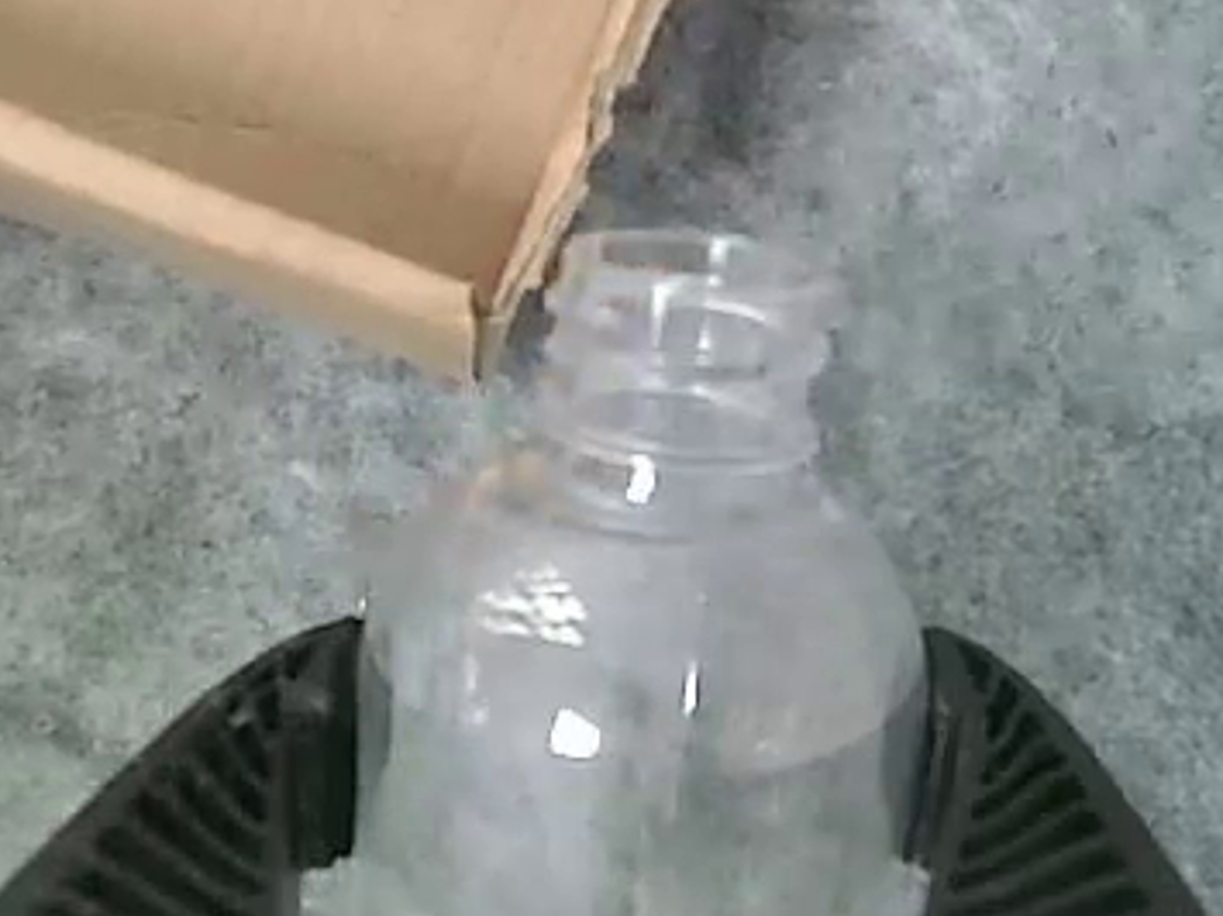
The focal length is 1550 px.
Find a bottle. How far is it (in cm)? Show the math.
Location: (635, 900)
Endpoints: (361, 731), (914, 769)
Span in pixels = sqrt((914 - 361)**2 + (769 - 731)**2) = 554 px
True span ~ 4.5 cm
Distance from the camera = focal length * true span / span in pixels = 1550 * 4.5 / 554 = 12.6 cm
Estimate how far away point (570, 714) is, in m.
0.12
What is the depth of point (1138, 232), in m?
0.19
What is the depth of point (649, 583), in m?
0.12
